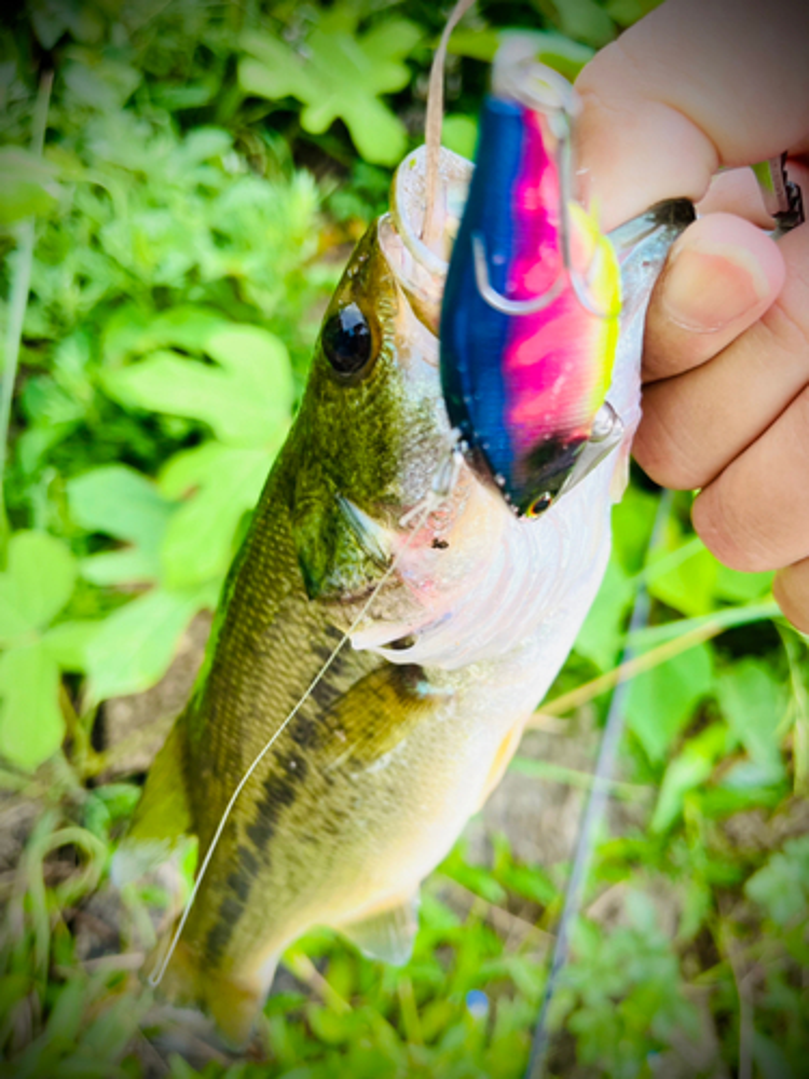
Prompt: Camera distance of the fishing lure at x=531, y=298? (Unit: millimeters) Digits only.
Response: 89

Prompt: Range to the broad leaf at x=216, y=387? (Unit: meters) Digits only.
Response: 0.230

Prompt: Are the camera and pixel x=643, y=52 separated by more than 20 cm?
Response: No

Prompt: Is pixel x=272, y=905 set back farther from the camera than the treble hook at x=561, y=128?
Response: Yes

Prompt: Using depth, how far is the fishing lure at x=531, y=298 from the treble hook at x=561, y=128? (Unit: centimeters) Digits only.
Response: 1.7

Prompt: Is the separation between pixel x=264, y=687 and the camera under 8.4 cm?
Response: No

